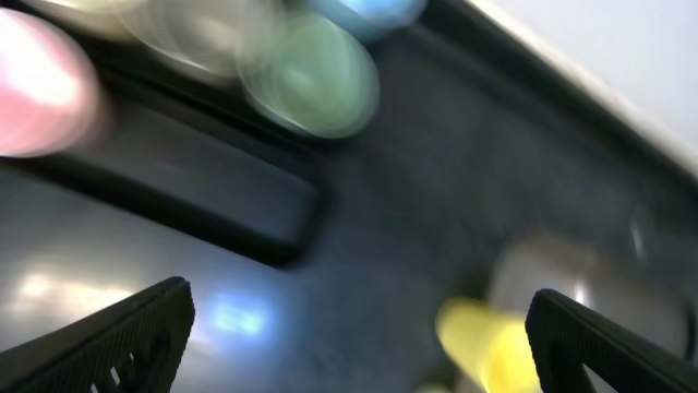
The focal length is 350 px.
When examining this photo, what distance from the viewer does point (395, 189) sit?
1.174ft

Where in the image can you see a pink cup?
[45, 81]

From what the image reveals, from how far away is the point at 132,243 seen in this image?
27.4 centimetres

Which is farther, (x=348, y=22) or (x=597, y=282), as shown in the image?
(x=597, y=282)

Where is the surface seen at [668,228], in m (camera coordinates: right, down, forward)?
(0.500, 0.048, 0.536)

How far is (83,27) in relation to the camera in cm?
25.9

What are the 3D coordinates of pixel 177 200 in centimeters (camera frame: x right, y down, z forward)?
(-13.3, 0.2, 28.5)

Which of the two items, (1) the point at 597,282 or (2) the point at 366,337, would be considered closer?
(2) the point at 366,337

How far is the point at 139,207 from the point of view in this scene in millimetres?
275

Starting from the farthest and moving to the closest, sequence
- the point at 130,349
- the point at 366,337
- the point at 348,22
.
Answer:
the point at 366,337 → the point at 348,22 → the point at 130,349

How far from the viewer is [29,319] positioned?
252mm

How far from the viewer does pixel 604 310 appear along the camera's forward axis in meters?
0.490

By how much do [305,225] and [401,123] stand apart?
141 millimetres

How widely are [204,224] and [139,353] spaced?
9.04 inches

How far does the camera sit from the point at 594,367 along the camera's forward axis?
0.072 metres

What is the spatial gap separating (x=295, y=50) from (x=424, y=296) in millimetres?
275

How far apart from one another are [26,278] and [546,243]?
0.519 meters

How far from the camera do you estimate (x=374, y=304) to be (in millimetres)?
354

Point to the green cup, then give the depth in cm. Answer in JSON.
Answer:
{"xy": [311, 74], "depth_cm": 30.9}
